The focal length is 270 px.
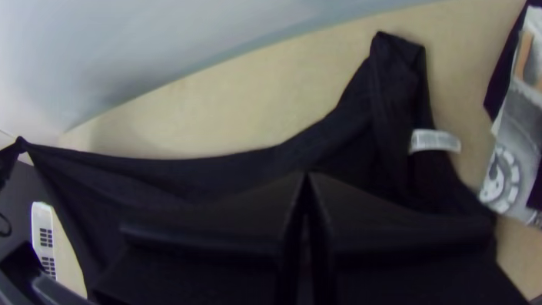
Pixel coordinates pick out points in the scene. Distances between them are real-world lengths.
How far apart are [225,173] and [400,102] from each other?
18.8 cm

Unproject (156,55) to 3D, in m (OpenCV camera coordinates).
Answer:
(-0.183, -0.141, 0.365)

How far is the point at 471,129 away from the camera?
179 mm

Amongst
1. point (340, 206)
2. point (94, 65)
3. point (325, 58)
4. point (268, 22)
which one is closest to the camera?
point (340, 206)

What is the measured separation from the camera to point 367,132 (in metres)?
0.20

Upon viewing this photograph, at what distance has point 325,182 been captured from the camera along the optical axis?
8.3 cm

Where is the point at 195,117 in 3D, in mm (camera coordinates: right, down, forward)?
(-98, -42, 331)

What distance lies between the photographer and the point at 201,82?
13.49 inches

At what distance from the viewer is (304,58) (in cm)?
27.4

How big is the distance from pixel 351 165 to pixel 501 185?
4.74 inches

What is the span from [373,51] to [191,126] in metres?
0.23

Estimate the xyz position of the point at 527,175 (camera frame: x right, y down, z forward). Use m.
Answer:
(0.158, 0.024, 0.107)

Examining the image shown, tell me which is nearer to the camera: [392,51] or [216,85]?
[392,51]

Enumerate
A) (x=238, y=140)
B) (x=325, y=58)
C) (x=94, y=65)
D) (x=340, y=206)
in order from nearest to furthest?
(x=340, y=206)
(x=325, y=58)
(x=238, y=140)
(x=94, y=65)

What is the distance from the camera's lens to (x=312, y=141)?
0.742 feet

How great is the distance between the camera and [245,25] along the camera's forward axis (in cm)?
32.1

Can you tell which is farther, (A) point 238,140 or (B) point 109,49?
(B) point 109,49

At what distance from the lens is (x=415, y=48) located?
0.647 feet

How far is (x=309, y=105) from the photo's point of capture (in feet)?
0.85

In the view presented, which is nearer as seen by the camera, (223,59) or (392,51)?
(392,51)

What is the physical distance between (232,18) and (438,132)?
0.908 feet

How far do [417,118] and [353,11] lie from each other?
19.0 centimetres

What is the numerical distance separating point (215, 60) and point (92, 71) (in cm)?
24.1
